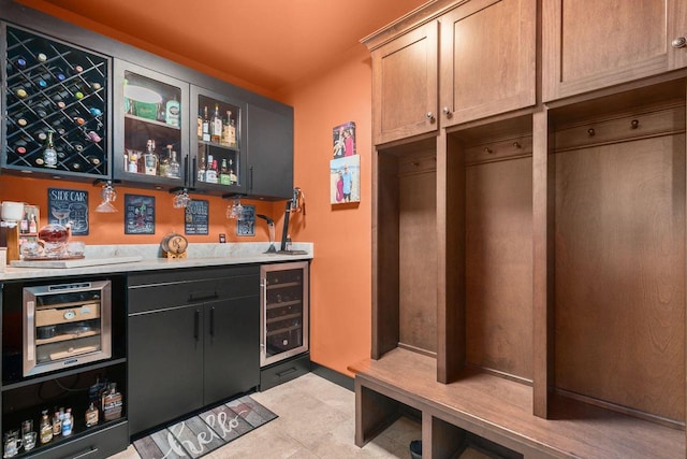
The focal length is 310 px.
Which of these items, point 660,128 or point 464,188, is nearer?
point 660,128

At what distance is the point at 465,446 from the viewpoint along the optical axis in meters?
1.82

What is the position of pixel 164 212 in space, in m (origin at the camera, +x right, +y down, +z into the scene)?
(-1.50, -0.14, 2.59)

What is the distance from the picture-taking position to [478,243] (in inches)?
72.7

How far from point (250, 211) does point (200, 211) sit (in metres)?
0.51

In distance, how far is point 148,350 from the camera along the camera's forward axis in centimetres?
190

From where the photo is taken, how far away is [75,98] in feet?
6.40

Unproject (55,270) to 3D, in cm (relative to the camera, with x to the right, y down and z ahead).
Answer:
(-147, 21, 157)

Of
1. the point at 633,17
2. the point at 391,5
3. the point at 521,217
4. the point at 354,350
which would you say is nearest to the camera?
the point at 633,17

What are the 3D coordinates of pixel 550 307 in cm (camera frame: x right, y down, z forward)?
(92, 35, 137)

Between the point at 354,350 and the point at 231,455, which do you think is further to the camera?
the point at 354,350

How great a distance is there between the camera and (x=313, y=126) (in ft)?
9.44

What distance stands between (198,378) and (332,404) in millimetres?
974

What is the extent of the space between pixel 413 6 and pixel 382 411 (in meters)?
2.68

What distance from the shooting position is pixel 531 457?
1.19m

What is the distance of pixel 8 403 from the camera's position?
183 cm

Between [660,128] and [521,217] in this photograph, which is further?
[521,217]

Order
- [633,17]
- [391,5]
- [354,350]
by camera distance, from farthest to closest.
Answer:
1. [354,350]
2. [391,5]
3. [633,17]

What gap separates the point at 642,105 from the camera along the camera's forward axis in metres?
1.32

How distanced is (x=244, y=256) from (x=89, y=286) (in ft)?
3.94

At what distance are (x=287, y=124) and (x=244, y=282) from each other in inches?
62.6

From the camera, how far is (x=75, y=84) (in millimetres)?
1948

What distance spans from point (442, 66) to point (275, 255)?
6.34 ft
